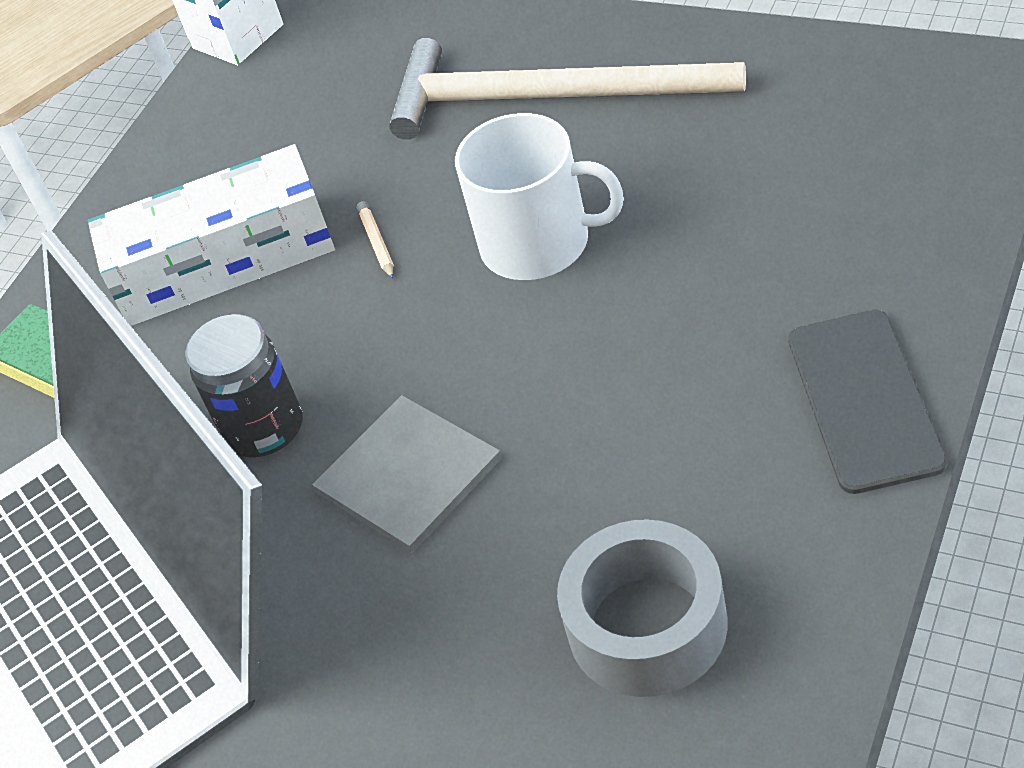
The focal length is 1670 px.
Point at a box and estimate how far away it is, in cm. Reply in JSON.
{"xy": [209, 235], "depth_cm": 136.8}
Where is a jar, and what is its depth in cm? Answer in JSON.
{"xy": [244, 385], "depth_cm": 122.3}
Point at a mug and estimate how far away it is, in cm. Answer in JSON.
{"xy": [533, 213], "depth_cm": 130.4}
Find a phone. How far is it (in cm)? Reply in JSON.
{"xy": [866, 402], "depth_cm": 120.4}
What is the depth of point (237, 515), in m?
1.045
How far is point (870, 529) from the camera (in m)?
1.144
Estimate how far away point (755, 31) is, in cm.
150.9
